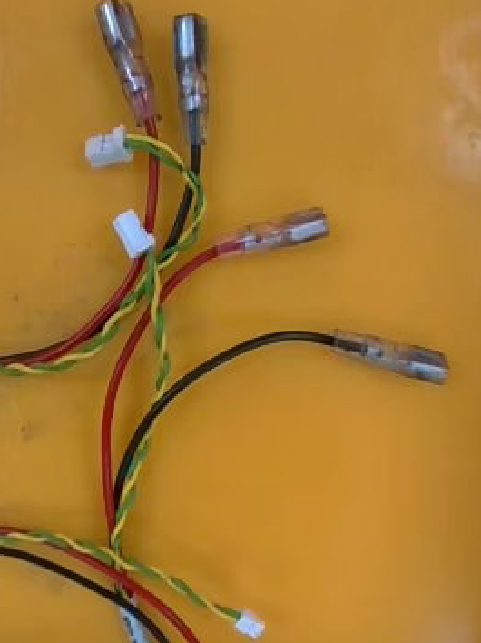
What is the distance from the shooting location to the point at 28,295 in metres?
0.146

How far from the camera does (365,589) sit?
0.520 ft

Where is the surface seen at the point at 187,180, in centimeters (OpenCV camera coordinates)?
(-1.0, -2.6, 14.1)

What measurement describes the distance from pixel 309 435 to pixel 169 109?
71 mm

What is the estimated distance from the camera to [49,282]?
0.478 ft

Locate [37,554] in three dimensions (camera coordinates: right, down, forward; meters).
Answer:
(-0.045, 0.052, 0.152)

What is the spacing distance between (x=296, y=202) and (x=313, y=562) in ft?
0.253

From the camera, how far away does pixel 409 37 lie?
0.145 m

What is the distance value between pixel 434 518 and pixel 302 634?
4.0 centimetres

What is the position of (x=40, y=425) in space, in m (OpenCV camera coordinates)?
(-0.043, 0.022, 0.149)

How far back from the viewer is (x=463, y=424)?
155mm

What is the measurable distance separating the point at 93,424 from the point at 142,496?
0.019m

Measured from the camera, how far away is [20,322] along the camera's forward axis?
146mm

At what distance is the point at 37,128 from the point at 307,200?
0.055m

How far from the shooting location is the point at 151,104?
0.140m

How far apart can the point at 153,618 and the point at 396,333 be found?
8.3 cm

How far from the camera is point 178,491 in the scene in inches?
6.02

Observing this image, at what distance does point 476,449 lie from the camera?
6.13 inches
